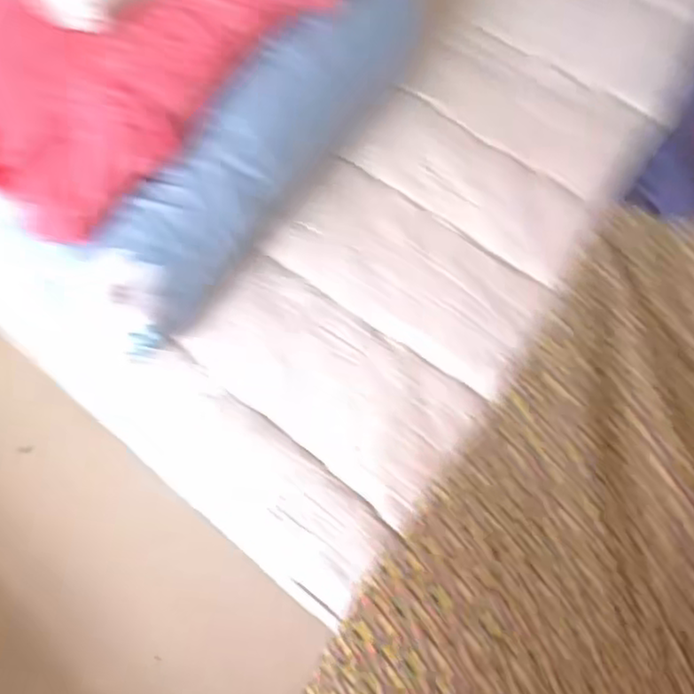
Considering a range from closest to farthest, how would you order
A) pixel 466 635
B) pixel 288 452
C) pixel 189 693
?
pixel 466 635
pixel 288 452
pixel 189 693

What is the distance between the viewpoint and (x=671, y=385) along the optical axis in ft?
3.041

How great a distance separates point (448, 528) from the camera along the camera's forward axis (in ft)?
2.734

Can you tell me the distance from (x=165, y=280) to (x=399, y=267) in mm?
367

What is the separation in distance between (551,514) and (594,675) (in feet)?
0.613

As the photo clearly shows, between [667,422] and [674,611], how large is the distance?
0.789 feet

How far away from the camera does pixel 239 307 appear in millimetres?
1054

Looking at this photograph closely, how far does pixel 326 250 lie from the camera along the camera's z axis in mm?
1120

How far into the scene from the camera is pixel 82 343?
40.30 inches

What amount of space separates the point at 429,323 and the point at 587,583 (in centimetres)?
43.1

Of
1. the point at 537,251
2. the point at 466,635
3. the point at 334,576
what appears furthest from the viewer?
the point at 537,251

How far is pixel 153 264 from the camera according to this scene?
967 mm

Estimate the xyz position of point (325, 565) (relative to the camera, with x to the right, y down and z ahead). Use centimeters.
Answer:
(-2.9, 30.0, 90.6)

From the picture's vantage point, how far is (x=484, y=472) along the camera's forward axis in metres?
0.886

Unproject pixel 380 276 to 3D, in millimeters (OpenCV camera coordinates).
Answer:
(51, -109, 1097)

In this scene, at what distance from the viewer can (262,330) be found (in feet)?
3.459

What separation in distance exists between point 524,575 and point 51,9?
101.9 cm

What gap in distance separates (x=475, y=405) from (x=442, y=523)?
19.4 centimetres

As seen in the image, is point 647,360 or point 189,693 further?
point 189,693

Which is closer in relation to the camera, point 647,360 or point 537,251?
point 647,360

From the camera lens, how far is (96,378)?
3.420 feet

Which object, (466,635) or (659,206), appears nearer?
(466,635)

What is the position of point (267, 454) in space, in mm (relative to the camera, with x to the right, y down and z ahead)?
(-119, 160, 990)
